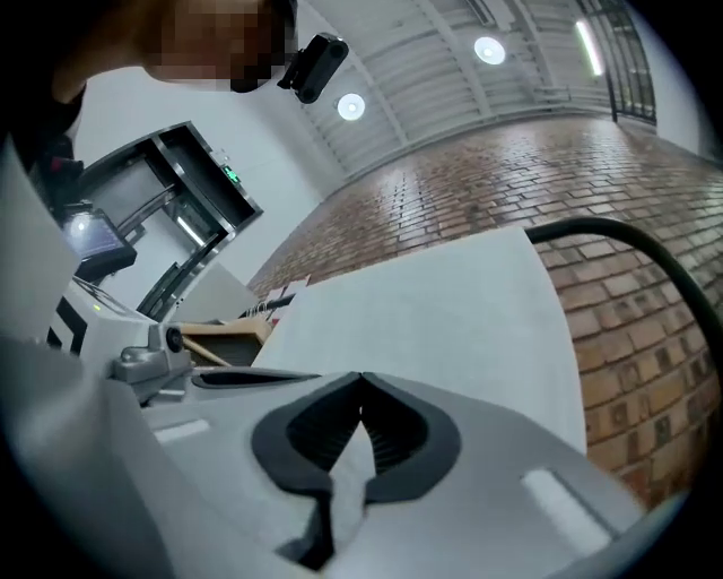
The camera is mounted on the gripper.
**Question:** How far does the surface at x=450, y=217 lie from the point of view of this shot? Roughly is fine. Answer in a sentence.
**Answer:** Looking through the camera, the surface at x=450, y=217 is about 25 inches away.

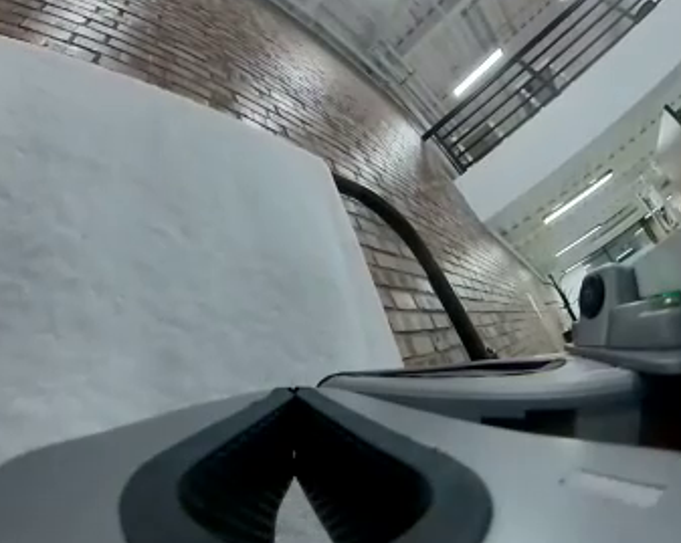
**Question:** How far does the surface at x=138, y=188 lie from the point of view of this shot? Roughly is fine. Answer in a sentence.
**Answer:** Looking through the camera, the surface at x=138, y=188 is about 6 inches away.

